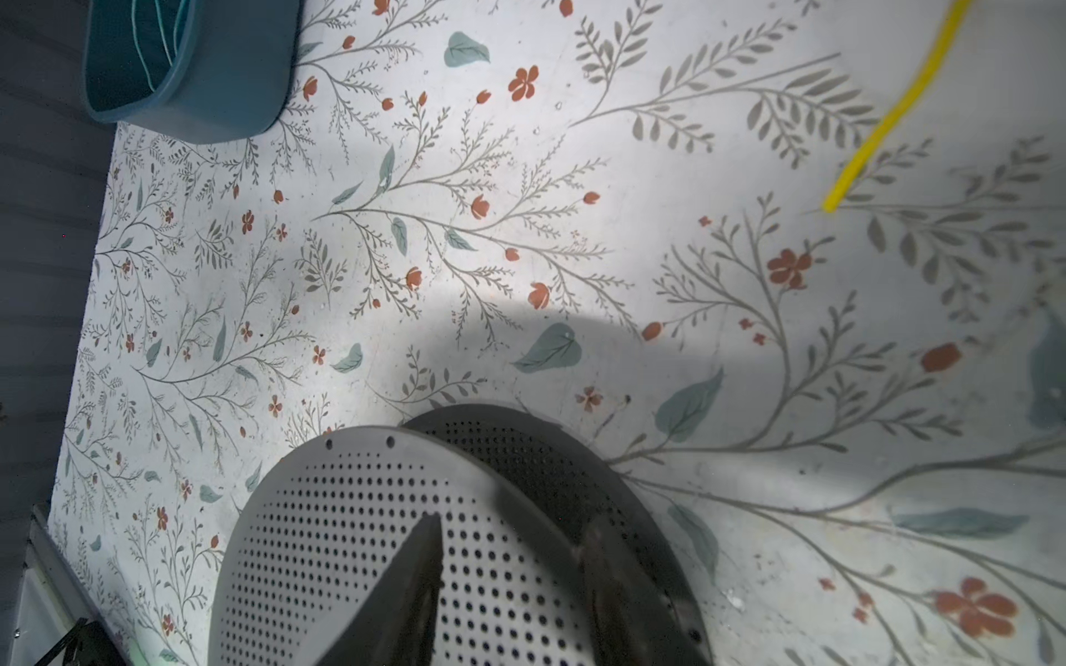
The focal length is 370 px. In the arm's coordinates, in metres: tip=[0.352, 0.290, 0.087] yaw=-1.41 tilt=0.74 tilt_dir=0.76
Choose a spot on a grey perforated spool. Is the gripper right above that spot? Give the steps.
Grey perforated spool: at (331, 511)
Spot straight below the gripper: (526, 523)
Error right in the picture ≈ -0.075 m
Error up in the picture ≈ -0.007 m (measured parallel to the ground, though from here the point appears above the landing spot)
Picture right, in the arm's axes = (cos(yaw), sin(yaw)) = (cos(-1.41), sin(-1.41)) = (0.160, -0.987)
Picture up, in the arm's axes = (-sin(yaw), cos(yaw)) = (0.987, 0.160)
Move = error right · picture right + error up · picture up = -0.075 · (0.160, -0.987) + (-0.007) · (0.987, 0.160) = (-0.019, 0.073) m
Goal = tip + move = (0.352, 0.290) + (-0.019, 0.073) = (0.333, 0.363) m
Distance to move = √((-0.019)² + 0.073²) = 0.075 m
Lined up (within 0.02 m)? 0.075 ≥ 0.02, so no
